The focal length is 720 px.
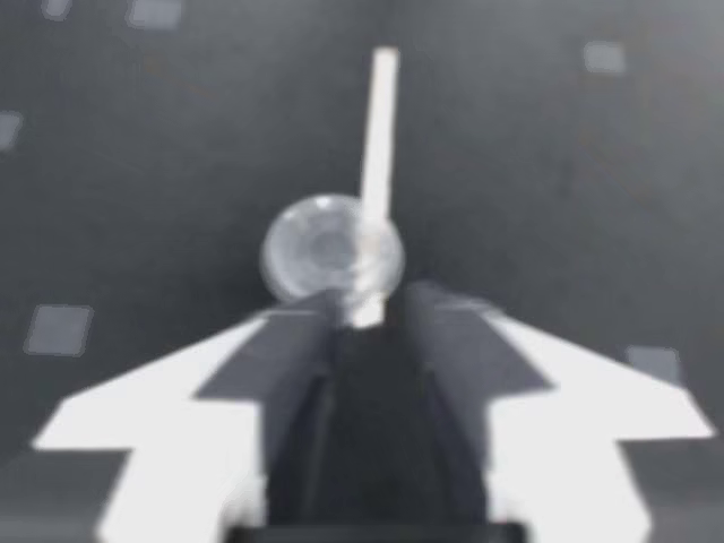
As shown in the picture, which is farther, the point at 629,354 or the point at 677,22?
the point at 677,22

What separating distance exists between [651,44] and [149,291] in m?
0.256

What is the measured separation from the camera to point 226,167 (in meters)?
0.288

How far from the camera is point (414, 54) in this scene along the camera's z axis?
32.9 cm

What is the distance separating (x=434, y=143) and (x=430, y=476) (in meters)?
0.138

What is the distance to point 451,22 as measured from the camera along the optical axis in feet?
1.123

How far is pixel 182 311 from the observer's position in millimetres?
255

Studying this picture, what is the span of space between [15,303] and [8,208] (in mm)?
41

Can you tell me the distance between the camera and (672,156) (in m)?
0.311

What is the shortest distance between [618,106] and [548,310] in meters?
0.112

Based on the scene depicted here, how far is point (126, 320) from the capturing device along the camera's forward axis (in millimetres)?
252

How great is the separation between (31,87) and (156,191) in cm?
7.7

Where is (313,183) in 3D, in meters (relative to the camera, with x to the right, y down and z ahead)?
(-0.028, -0.033, 0.288)

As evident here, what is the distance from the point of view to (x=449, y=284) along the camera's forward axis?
0.271m

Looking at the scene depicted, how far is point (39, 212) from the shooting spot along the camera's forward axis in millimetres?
271

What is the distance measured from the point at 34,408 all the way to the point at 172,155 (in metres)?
0.110

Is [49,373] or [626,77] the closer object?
[49,373]

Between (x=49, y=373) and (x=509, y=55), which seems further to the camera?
(x=509, y=55)

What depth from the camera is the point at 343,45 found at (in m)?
0.329

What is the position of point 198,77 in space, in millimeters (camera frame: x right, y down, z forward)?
(-80, -82, 311)

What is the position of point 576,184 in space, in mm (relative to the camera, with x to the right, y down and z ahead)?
(79, -34, 299)
